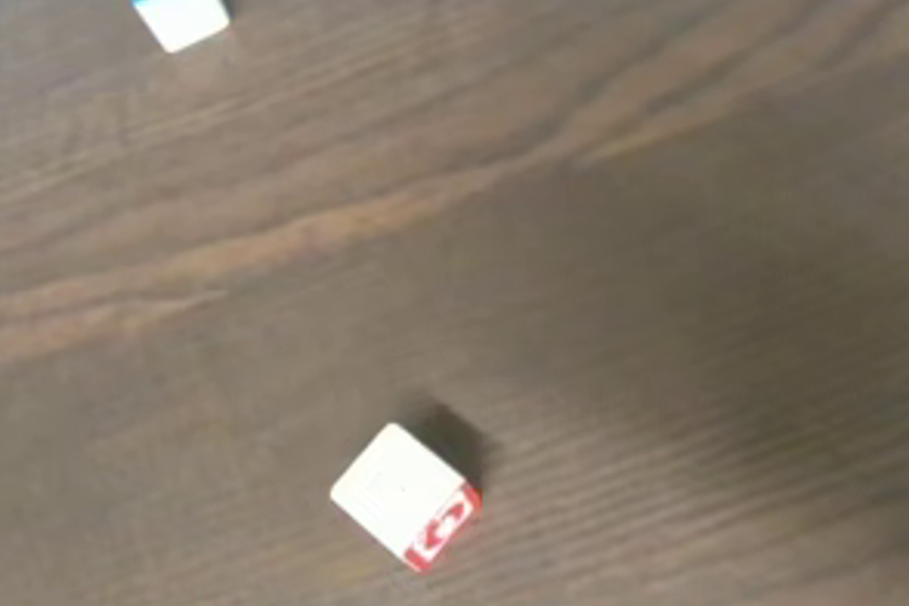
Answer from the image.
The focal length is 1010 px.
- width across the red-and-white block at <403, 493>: 3.8 centimeters.
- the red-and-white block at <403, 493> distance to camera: 30.0 centimeters.
